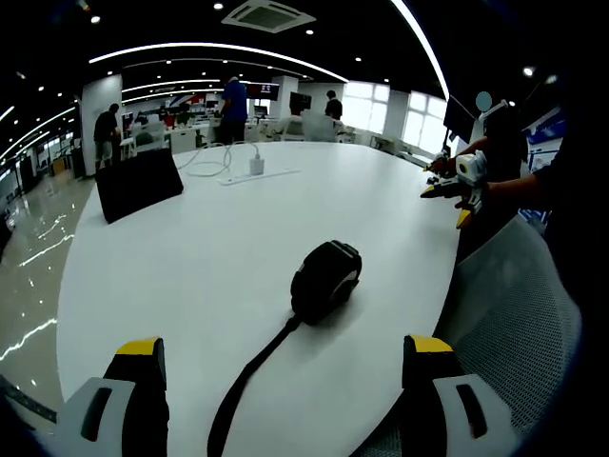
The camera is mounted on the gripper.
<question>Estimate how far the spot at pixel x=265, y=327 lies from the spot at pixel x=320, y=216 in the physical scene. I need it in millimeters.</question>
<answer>I get 283 mm.</answer>
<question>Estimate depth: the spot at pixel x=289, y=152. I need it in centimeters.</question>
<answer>Its depth is about 96.9 cm.</answer>
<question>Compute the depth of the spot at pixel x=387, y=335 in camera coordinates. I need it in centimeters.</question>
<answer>The spot at pixel x=387, y=335 sits about 21.4 cm away.</answer>
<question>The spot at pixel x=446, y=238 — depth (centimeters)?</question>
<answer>43.8 cm or so.</answer>
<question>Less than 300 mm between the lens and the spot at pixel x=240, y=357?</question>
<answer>Yes.</answer>
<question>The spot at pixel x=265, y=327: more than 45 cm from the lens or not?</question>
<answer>No.</answer>
